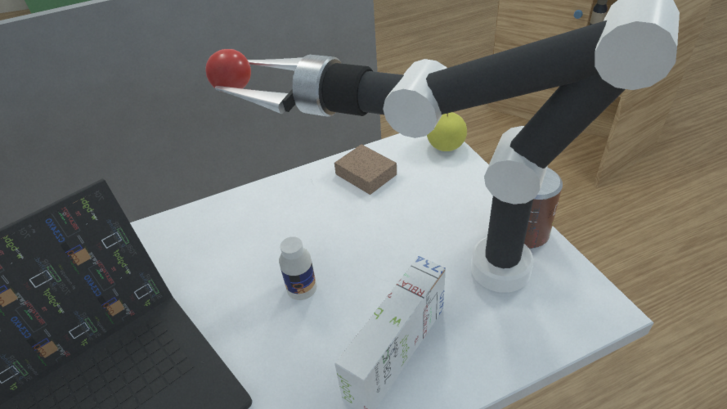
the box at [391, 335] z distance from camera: 59 cm
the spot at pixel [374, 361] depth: 57 cm
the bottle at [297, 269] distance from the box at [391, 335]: 18 cm
